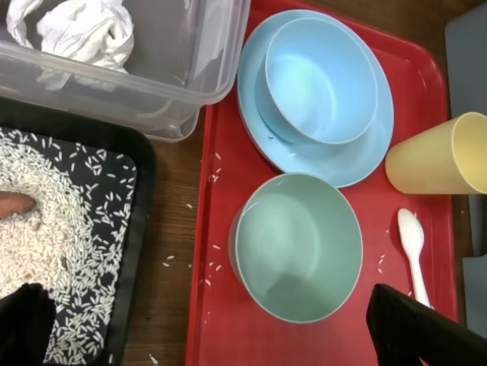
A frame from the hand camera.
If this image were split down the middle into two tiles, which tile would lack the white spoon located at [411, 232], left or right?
left
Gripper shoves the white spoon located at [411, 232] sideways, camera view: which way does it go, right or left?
right
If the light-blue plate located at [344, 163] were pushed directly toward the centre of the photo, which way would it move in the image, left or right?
left
